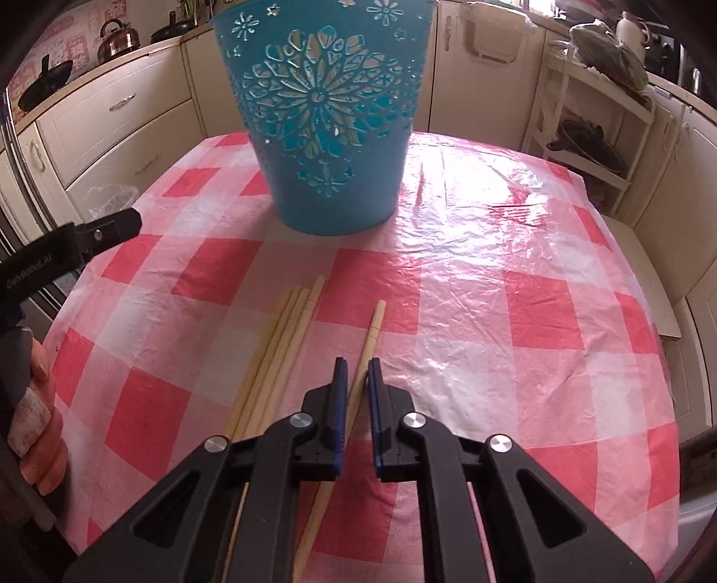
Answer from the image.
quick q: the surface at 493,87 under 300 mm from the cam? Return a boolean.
False
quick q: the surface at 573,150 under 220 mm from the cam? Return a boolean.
False
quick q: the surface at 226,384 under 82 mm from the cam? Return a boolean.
False
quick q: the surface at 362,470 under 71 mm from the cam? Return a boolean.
False
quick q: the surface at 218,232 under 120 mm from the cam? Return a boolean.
False
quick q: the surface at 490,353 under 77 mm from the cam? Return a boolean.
False
